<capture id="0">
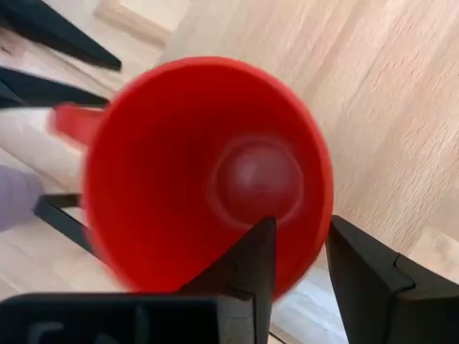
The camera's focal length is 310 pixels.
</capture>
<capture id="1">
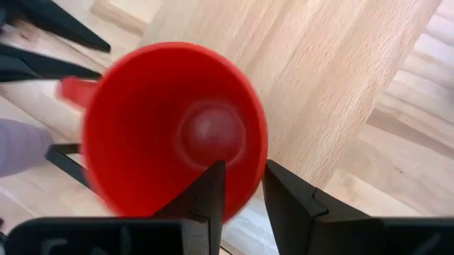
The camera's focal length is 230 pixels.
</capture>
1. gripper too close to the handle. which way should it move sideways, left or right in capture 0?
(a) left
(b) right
b
